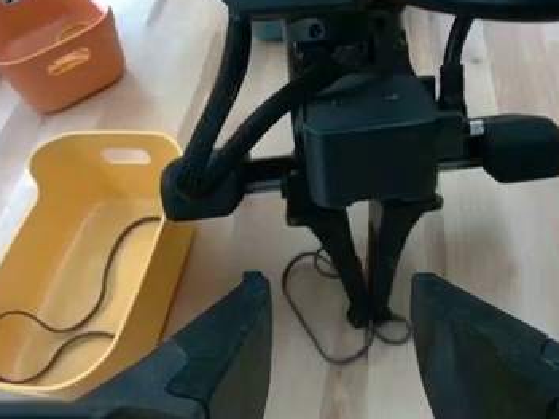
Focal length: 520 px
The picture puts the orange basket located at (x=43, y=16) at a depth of 502 millimetres.
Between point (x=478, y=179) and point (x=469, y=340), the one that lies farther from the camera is point (x=478, y=179).
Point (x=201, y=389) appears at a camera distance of 61 millimetres.
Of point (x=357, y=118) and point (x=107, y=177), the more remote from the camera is point (x=107, y=177).
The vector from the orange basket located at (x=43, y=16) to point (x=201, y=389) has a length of 534 millimetres.
